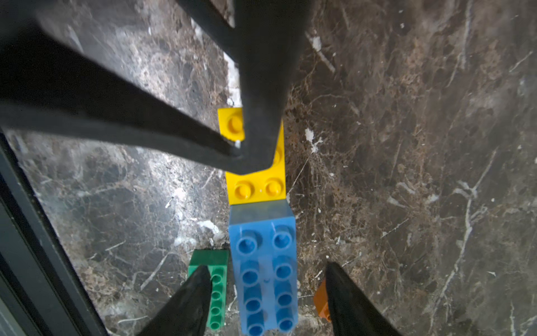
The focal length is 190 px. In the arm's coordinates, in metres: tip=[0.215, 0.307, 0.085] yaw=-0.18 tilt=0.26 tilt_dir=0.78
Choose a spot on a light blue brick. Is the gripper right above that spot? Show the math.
Light blue brick: at (261, 223)
Where the gripper would land: (268, 275)
Error right in the picture ≈ -0.003 m
Error up in the picture ≈ 0.028 m
Picture right, in the arm's axes = (cos(yaw), sin(yaw)) = (cos(-0.18), sin(-0.18)) = (0.984, -0.179)
Picture up, in the arm's axes = (-sin(yaw), cos(yaw)) = (0.179, 0.984)
Move = error right * picture right + error up * picture up = -0.003 * (0.984, -0.179) + 0.028 * (0.179, 0.984) = (0.002, 0.028) m
Target = tip + move = (0.215, 0.307) + (0.002, 0.028) = (0.217, 0.335) m
Distance to move = sqrt(0.002^2 + 0.028^2) = 0.028 m
Lined up (within 0.02 m)? 0.028 >= 0.02, so no
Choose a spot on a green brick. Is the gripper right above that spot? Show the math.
Green brick: at (213, 258)
Where the gripper would land: (268, 275)
Error right in the picture ≈ -0.038 m
Error up in the picture ≈ -0.039 m, after correcting for the viewing angle (in raw pixels, the point is above the landing spot)
Picture right, in the arm's axes = (cos(yaw), sin(yaw)) = (cos(-0.18), sin(-0.18)) = (0.984, -0.179)
Picture up, in the arm's axes = (-sin(yaw), cos(yaw)) = (0.179, 0.984)
Move = error right * picture right + error up * picture up = -0.038 * (0.984, -0.179) + (-0.039) * (0.179, 0.984) = (-0.044, -0.032) m
Target = tip + move = (0.215, 0.307) + (-0.044, -0.032) = (0.171, 0.275) m
Distance to move = sqrt((-0.044)^2 + (-0.032)^2) = 0.054 m
Lined up (within 0.02 m)? 0.054 >= 0.02, so no
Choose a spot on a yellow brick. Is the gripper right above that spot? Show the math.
Yellow brick: at (261, 186)
Where the gripper would land: (268, 275)
Error right in the picture ≈ -0.001 m
Error up in the picture ≈ 0.038 m
Picture right, in the arm's axes = (cos(yaw), sin(yaw)) = (cos(-0.18), sin(-0.18)) = (0.984, -0.179)
Picture up, in the arm's axes = (-sin(yaw), cos(yaw)) = (0.179, 0.984)
Move = error right * picture right + error up * picture up = -0.001 * (0.984, -0.179) + 0.038 * (0.179, 0.984) = (0.006, 0.038) m
Target = tip + move = (0.215, 0.307) + (0.006, 0.038) = (0.221, 0.345) m
Distance to move = sqrt(0.006^2 + 0.038^2) = 0.038 m
Lined up (within 0.02 m)? 0.038 >= 0.02, so no
